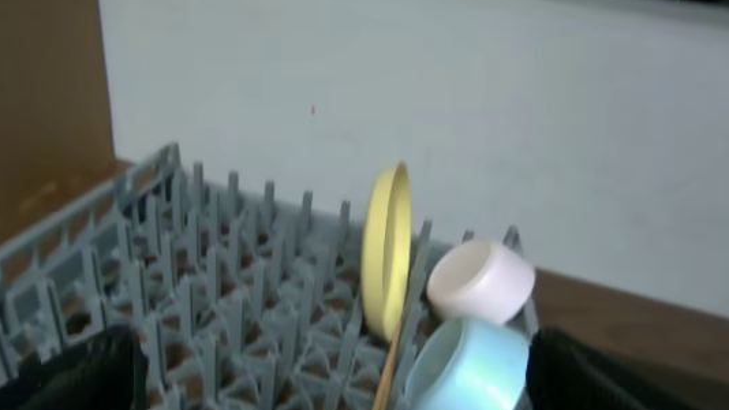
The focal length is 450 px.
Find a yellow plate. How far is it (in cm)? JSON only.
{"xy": [377, 313], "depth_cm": 40.9}
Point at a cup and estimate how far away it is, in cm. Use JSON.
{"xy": [466, 380], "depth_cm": 32.2}
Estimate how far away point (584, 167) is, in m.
0.59
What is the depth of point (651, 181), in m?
0.57
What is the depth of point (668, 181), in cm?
57.0
